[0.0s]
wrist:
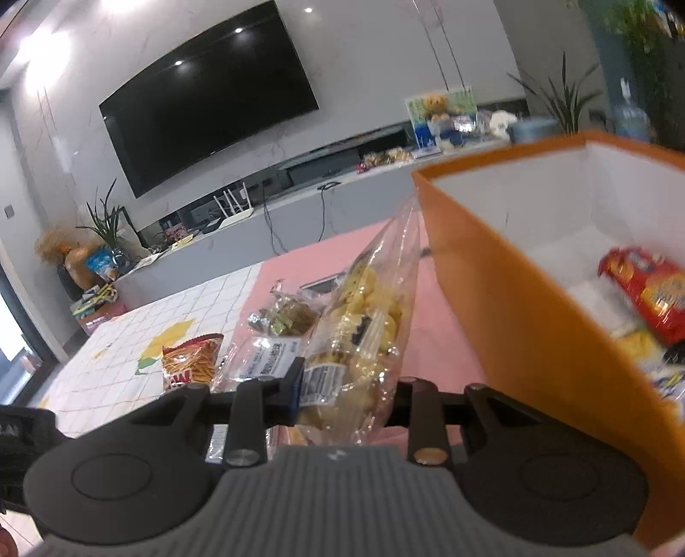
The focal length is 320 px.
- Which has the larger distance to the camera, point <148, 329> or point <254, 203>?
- It's point <254, 203>.
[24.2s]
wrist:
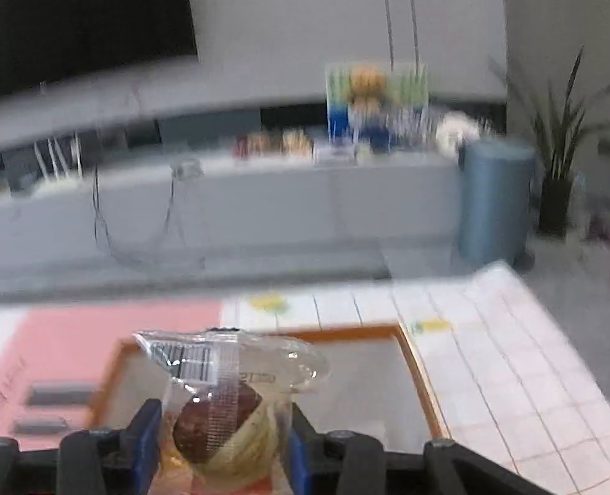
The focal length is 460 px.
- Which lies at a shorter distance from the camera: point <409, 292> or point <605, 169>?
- It looks like point <409, 292> is nearer.
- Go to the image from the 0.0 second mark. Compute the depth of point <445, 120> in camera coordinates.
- Roughly 1.37 m.
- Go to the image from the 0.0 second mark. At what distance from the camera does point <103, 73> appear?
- The camera is 1.25 m from point <103, 73>.
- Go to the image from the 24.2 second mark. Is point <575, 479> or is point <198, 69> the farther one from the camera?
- Point <198, 69> is farther.
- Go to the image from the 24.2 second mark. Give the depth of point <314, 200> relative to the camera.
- 1.53 m from the camera.
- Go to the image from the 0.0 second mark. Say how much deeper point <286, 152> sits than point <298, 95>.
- About 0.24 m further away.
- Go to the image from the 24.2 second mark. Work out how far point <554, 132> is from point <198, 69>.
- roughly 1.34 m
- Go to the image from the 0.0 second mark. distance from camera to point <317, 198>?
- That's 1.47 m.
